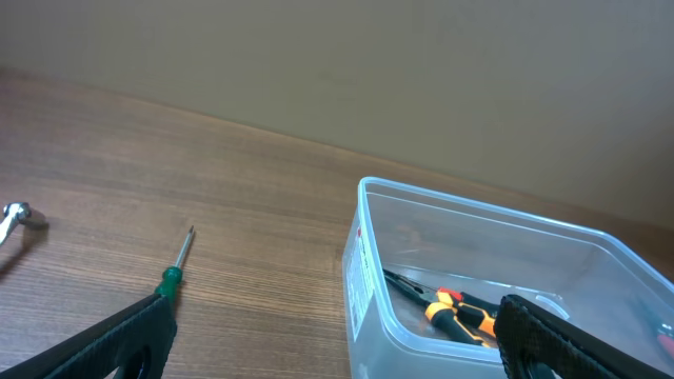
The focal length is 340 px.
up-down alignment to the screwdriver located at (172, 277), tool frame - 11.2 cm down
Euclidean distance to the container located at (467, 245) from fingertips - 32.4 cm
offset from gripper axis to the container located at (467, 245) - 14.6 cm right, 15.2 cm down
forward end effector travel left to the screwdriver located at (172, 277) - 14.5 cm
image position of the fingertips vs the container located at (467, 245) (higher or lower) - Lower
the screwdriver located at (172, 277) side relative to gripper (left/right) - Left
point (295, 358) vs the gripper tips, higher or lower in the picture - Lower
